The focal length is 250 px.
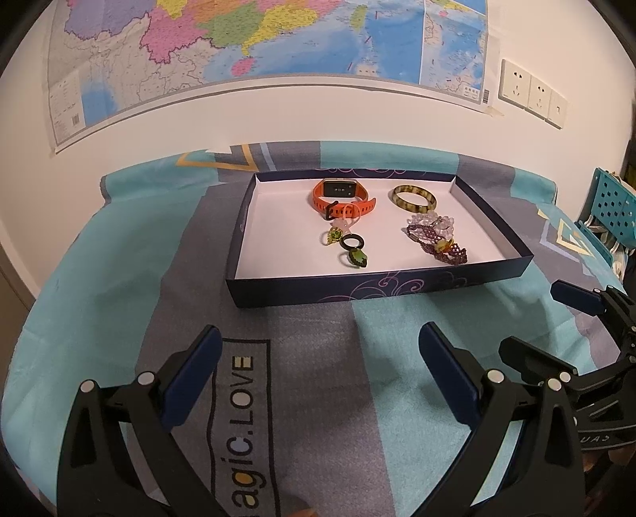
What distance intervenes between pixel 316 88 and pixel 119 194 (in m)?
0.403

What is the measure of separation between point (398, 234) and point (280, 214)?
132 mm

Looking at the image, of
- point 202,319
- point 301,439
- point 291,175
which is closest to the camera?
point 301,439

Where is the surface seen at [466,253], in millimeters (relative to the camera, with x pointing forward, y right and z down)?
(231, 159, -3)

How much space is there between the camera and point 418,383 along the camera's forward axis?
137 mm

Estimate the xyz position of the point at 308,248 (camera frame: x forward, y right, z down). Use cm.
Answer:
(23.0, -1.0, -0.8)

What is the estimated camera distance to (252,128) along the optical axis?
338mm

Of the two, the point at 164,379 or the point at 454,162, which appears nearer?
the point at 164,379

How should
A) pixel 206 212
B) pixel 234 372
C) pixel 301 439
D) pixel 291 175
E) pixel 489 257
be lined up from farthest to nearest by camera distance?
pixel 291 175 → pixel 206 212 → pixel 489 257 → pixel 234 372 → pixel 301 439

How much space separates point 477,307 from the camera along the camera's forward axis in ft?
0.592

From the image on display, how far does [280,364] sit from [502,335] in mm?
182

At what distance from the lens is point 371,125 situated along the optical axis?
348 millimetres

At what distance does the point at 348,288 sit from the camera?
176mm

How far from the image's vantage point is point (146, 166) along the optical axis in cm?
33.3

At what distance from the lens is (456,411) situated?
0.213 ft

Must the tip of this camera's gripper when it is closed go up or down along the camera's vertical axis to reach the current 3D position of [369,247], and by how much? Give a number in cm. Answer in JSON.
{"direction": "up", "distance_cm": 4.3}

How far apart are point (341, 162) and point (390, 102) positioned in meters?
0.133

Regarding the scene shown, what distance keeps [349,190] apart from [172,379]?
0.276m

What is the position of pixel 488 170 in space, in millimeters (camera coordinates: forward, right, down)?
(380, 336, -172)

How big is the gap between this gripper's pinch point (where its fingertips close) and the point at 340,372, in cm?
4.5

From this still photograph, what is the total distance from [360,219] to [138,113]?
41.6cm

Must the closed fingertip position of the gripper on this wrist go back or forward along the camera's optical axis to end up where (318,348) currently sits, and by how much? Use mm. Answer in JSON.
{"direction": "forward", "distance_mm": 28}

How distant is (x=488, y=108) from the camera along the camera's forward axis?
31.5 centimetres

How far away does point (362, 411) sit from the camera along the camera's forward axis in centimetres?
12.5

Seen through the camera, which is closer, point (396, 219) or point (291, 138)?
point (396, 219)

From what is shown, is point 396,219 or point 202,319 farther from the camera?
point 396,219

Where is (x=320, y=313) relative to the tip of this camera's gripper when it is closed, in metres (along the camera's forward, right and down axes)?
(0.049, 0.001, 0.008)
